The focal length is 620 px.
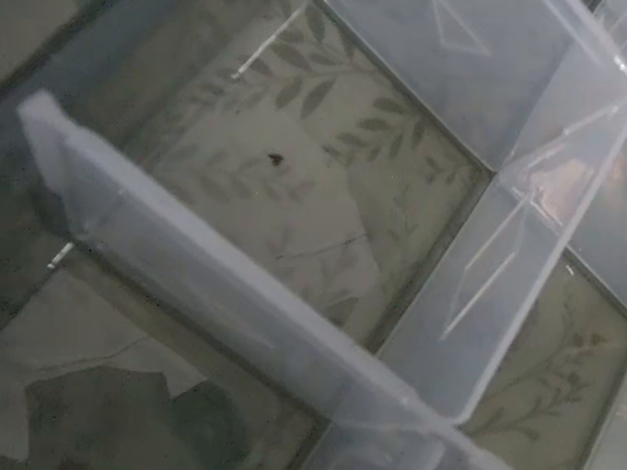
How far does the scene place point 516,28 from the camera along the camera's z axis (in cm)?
12.0

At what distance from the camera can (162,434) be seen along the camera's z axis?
132 millimetres

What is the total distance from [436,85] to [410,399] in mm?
88

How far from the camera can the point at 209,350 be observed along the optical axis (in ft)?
0.447

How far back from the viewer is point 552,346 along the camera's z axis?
0.158m

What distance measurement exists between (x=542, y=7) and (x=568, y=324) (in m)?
0.083

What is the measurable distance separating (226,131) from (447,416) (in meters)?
0.082

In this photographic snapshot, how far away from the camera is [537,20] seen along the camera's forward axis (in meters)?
0.116

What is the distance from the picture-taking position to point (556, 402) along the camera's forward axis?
154 millimetres

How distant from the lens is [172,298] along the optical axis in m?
0.135

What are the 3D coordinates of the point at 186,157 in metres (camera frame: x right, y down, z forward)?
(-0.023, -0.014, 0.144)

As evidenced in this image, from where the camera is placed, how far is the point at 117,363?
0.132 m

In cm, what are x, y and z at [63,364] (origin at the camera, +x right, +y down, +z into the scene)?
(-4.3, 2.3, 13.0)

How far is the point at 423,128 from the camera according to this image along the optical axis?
0.526 feet

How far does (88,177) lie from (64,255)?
0.161ft

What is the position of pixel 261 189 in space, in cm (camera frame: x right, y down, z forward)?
(-0.9, -0.9, 14.7)
